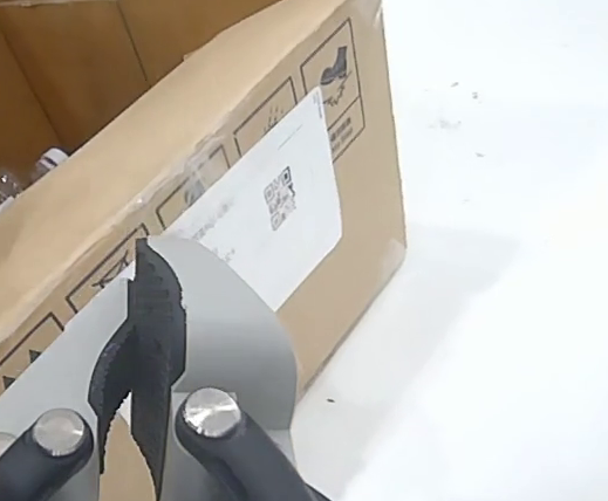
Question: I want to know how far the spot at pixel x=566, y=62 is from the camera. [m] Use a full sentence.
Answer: Along the camera's viewing axis, the spot at pixel x=566, y=62 is 0.431 metres out.

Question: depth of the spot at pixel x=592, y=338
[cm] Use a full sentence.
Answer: The spot at pixel x=592, y=338 has a depth from the camera of 28.5 centimetres.

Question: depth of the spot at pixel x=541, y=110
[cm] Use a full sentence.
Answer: The spot at pixel x=541, y=110 is at a depth of 40.2 centimetres.

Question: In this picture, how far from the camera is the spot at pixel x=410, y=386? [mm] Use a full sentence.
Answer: The camera sees the spot at pixel x=410, y=386 at a depth of 281 millimetres.

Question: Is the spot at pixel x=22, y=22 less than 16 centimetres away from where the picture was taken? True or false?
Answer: false

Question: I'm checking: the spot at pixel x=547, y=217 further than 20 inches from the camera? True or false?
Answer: false

